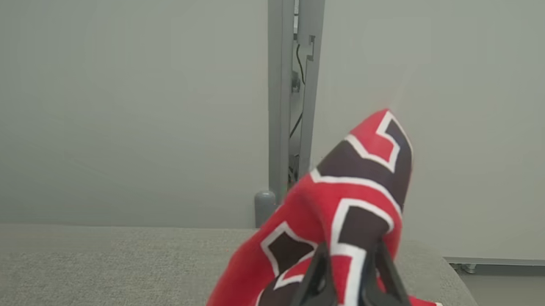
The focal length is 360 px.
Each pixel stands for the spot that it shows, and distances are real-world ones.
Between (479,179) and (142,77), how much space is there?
59.8 cm

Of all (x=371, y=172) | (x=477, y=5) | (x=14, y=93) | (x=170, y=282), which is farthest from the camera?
(x=14, y=93)

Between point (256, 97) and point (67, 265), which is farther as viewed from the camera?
point (256, 97)

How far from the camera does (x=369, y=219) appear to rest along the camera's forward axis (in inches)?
3.16

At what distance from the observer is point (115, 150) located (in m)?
0.643

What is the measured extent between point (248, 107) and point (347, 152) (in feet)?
1.662

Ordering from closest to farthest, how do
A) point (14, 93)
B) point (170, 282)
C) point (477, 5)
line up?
point (170, 282) < point (477, 5) < point (14, 93)

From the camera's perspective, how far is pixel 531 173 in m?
0.613

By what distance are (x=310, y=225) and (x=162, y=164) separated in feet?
1.922

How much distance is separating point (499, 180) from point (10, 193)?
87.3 cm

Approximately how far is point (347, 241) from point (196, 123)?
1.817ft

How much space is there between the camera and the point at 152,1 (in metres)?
0.520

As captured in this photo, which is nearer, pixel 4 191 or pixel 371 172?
pixel 371 172

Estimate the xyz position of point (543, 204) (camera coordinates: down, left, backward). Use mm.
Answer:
(102, -549, -647)

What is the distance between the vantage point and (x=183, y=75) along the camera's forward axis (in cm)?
57.2

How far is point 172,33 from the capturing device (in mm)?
541

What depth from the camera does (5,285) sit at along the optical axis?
0.305 m

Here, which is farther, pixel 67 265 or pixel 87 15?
pixel 87 15

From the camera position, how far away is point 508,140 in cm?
58.4

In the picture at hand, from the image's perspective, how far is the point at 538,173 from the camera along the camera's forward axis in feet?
2.004

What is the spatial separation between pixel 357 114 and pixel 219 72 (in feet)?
0.728

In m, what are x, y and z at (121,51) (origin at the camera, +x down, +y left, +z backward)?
(-0.137, 0.202, -0.557)

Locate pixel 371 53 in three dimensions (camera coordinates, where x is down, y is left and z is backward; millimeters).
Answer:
(-150, -148, -543)
